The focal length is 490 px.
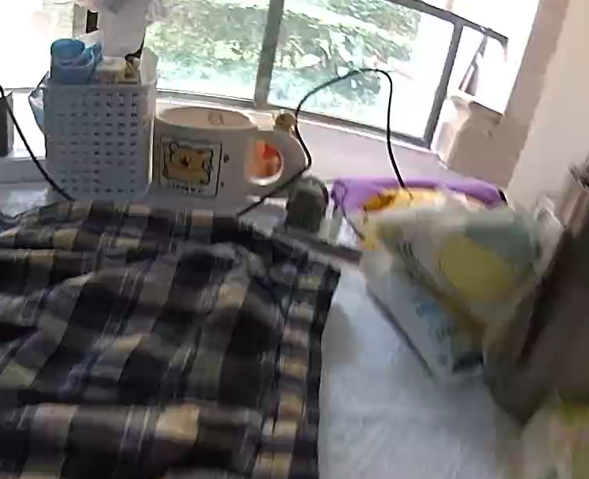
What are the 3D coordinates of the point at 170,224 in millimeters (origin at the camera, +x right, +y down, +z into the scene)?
(-82, -11, 321)

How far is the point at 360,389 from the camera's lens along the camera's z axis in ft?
0.87

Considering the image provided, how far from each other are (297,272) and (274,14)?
1725 millimetres

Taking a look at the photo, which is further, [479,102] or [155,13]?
[479,102]

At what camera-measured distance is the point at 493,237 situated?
0.26 m

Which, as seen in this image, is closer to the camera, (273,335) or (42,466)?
(42,466)

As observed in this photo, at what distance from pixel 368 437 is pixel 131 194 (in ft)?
0.94

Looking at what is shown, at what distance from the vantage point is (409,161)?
195.5 centimetres

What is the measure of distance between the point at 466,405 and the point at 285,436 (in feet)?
0.44

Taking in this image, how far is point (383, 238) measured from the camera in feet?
1.01

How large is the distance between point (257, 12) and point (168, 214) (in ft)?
5.57

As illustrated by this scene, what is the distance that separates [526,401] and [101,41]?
18.07 inches

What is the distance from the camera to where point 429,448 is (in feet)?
0.77

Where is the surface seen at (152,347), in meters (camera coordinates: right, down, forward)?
(-0.071, 0.053, 0.231)

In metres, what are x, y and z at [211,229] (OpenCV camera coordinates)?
(-0.055, -0.007, 0.327)

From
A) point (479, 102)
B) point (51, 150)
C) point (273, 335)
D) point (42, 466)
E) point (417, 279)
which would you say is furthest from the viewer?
point (479, 102)

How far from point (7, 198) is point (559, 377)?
0.46 metres

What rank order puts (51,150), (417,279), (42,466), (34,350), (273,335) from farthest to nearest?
(51,150)
(417,279)
(273,335)
(34,350)
(42,466)

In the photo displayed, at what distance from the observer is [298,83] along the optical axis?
6.434 feet

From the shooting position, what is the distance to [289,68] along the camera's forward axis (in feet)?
6.31

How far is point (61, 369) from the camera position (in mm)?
206

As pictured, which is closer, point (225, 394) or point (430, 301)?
point (225, 394)

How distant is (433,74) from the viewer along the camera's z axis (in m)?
1.99
